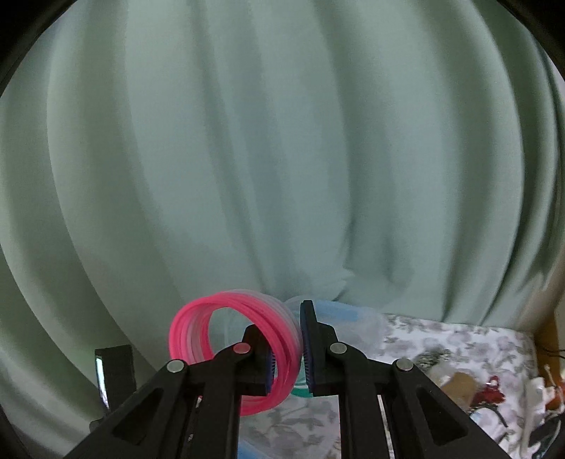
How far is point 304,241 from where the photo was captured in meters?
0.46

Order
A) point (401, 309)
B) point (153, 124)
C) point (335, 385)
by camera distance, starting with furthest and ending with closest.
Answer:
point (401, 309)
point (153, 124)
point (335, 385)

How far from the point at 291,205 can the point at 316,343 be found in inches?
14.32

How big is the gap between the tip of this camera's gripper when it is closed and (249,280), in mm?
301

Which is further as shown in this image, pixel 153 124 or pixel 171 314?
pixel 171 314

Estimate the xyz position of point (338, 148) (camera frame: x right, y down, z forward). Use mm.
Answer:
(101, -191, 378)

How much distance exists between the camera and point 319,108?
330mm

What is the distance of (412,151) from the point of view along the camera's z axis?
0.936 feet

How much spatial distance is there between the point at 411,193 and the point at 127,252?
456 mm

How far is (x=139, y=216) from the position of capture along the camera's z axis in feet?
0.84

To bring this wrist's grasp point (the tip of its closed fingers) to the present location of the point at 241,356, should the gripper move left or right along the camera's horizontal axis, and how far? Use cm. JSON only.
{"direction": "left", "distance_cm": 1.8}

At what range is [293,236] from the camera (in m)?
0.46

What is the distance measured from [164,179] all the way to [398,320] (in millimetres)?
592

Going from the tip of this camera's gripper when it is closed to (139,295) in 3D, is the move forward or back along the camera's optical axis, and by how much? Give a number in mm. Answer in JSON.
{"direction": "forward", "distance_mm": 125}

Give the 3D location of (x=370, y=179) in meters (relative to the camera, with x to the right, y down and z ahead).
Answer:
(0.150, -0.121, 0.351)

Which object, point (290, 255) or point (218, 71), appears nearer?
point (218, 71)

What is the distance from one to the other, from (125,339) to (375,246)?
1.607 feet

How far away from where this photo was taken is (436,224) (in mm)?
340

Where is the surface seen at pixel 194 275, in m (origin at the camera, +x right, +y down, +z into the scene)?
(-0.153, 0.047, 0.340)

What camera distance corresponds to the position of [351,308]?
375 mm

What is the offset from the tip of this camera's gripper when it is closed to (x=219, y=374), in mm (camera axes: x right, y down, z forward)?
(-23, 6, -68)

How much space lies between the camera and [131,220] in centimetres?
24.8

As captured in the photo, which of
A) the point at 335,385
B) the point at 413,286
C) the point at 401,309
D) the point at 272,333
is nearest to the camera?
the point at 335,385

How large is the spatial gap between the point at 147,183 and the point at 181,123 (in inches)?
4.00

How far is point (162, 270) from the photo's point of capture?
0.969 ft

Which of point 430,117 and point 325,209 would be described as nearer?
point 430,117

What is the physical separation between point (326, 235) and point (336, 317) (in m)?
0.18
